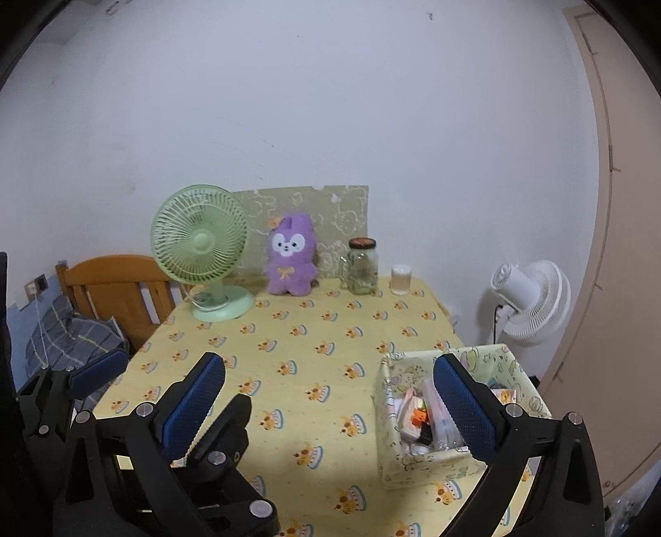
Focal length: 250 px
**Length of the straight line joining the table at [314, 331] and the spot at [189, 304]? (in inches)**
15.0 in

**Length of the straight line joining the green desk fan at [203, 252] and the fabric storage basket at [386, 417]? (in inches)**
17.1 in

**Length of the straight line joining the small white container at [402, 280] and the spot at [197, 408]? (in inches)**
24.9 in

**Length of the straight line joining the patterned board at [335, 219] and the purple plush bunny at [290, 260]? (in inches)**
7.2 in

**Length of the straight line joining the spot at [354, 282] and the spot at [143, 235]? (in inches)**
29.7 in

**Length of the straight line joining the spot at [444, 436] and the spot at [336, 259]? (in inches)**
23.9 in

